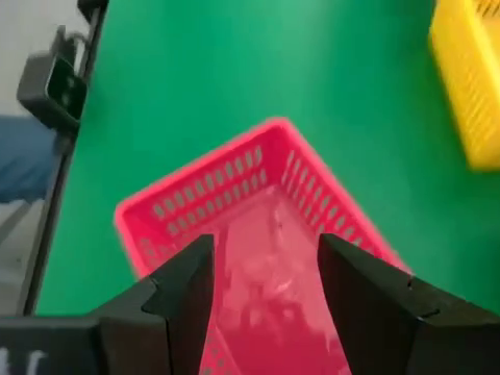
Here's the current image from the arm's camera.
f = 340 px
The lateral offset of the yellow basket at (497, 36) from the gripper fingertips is nineteen centimetres to the right.
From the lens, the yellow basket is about twenty-five centimetres away.
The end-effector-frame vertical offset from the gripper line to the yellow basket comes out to seven centimetres up.
